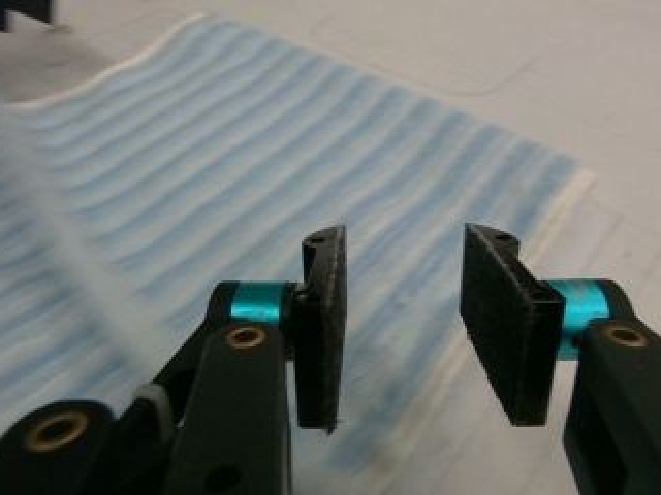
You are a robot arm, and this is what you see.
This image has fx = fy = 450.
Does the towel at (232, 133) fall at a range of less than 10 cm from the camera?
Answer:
nope
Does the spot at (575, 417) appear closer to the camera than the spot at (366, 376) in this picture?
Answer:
yep
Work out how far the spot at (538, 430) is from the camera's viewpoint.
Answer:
Approximately 13.3 cm.
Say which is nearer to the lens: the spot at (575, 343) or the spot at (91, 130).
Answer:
The spot at (575, 343) is closer to the camera.
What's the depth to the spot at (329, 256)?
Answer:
8.7 cm, roughly.
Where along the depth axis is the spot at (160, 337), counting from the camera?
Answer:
I'd say 16.4 cm.
